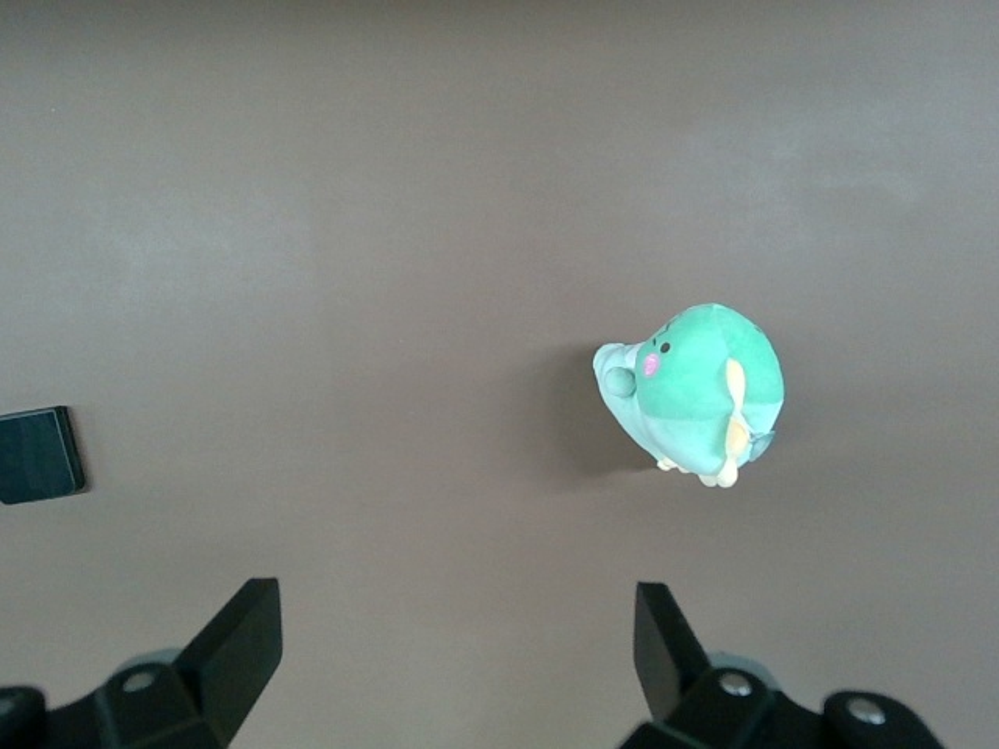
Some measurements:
[request] How far is the plush @ <695, 394> from my fingertips?
[reply] ~291 mm.
